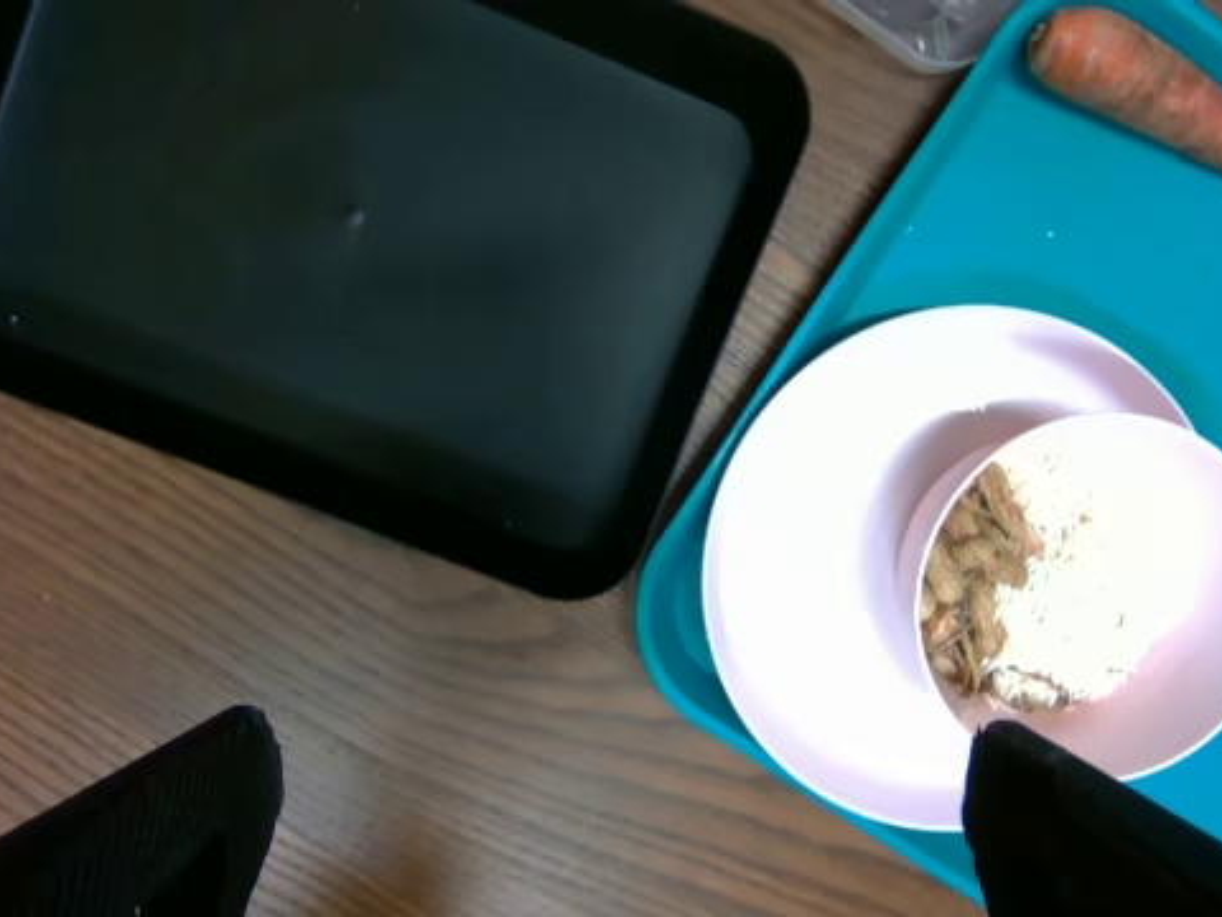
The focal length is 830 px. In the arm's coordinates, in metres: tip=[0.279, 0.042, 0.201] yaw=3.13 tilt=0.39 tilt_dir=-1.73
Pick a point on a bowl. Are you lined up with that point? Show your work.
Bowl: at (1192, 543)
Where the gripper would land: (589, 516)
Gap right in the picture: about 0.209 m
Gap up in the picture: about -0.007 m
Picture right, in the arm's axes = (cos(yaw), sin(yaw)) = (cos(3.13), sin(3.13)) = (-1.000, 0.012)
Picture up, in the arm's axes = (-sin(yaw), cos(yaw)) = (-0.012, -1.000)
Move = gap right * picture right + gap up * picture up = 0.209 * (-1.000, 0.012) + (-0.007) * (-0.012, -1.000) = (-0.209, 0.010) m
Goal = tip + move = (0.279, 0.042) + (-0.209, 0.010) = (0.070, 0.052) m
Distance to move = sqrt((-0.209)^2 + 0.010^2) = 0.209 m
Lined up (within 0.02 m)? 0.209 >= 0.02, so no
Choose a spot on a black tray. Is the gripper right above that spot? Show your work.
Black tray: at (337, 238)
Where the gripper would land: (589, 516)
Gap right in the picture: about -0.088 m
Gap up in the picture: about 0.098 m
Picture right, in the arm's axes = (cos(yaw), sin(yaw)) = (cos(3.13), sin(3.13)) = (-1.000, 0.012)
Picture up, in the arm's axes = (-sin(yaw), cos(yaw)) = (-0.012, -1.000)
Move = gap right * picture right + gap up * picture up = -0.088 * (-1.000, 0.012) + 0.098 * (-0.012, -1.000) = (0.087, -0.099) m
Goal = tip + move = (0.279, 0.042) + (0.087, -0.099) = (0.366, -0.057) m
Distance to move = sqrt(0.087^2 + (-0.099)^2) = 0.132 m
Lined up (within 0.02 m)? 0.132 >= 0.02, so no
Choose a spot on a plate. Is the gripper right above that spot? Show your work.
Plate: at (955, 378)
Where the gripper would land: (589, 516)
Gap right in the picture: about 0.128 m
Gap up in the picture: about 0.050 m
Picture right, in the arm's axes = (cos(yaw), sin(yaw)) = (cos(3.13), sin(3.13)) = (-1.000, 0.012)
Picture up, in the arm's axes = (-sin(yaw), cos(yaw)) = (-0.012, -1.000)
Move = gap right * picture right + gap up * picture up = 0.128 * (-1.000, 0.012) + 0.050 * (-0.012, -1.000) = (-0.129, -0.048) m
Goal = tip + move = (0.279, 0.042) + (-0.129, -0.048) = (0.150, -0.006) m
Distance to move = sqrt((-0.129)^2 + (-0.048)^2) = 0.138 m
Lined up (within 0.02 m)? 0.138 >= 0.02, so no
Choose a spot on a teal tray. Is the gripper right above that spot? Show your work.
Teal tray: at (1045, 215)
Where the gripper would land: (589, 516)
Gap right in the picture: about 0.164 m
Gap up in the picture: about 0.110 m
Picture right, in the arm's axes = (cos(yaw), sin(yaw)) = (cos(3.13), sin(3.13)) = (-1.000, 0.012)
Picture up, in the arm's axes = (-sin(yaw), cos(yaw)) = (-0.012, -1.000)
Move = gap right * picture right + gap up * picture up = 0.164 * (-1.000, 0.012) + 0.110 * (-0.012, -1.000) = (-0.165, -0.108) m
Goal = tip + move = (0.279, 0.042) + (-0.165, -0.108) = (0.114, -0.066) m
Distance to move = sqrt((-0.165)^2 + (-0.108)^2) = 0.197 m
Lined up (within 0.02 m)? 0.197 >= 0.02, so no
